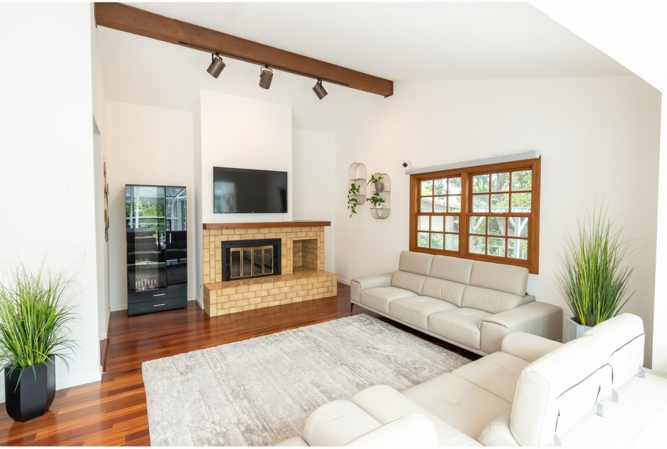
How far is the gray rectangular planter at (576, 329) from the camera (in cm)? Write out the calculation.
Endpoints: (563, 327), (591, 327)
Physical size: about 23.9 cm
Size in the image = 591 - 563 = 28 px
Focal length: about 330 px
Distance = focal length * physical size / size in the image = 330 * 23.9 / 28 = 281.7 cm
